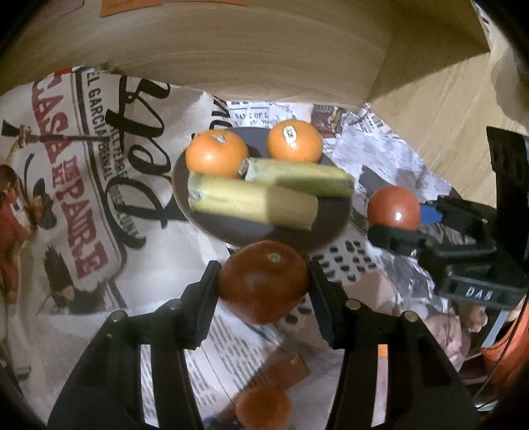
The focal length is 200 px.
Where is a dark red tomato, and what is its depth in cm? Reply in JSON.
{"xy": [264, 281], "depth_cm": 8.8}
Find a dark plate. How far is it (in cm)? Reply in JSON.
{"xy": [231, 228], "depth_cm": 17.0}
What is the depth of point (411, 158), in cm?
32.5
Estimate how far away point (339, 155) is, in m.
0.313
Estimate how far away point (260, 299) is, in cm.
8.6
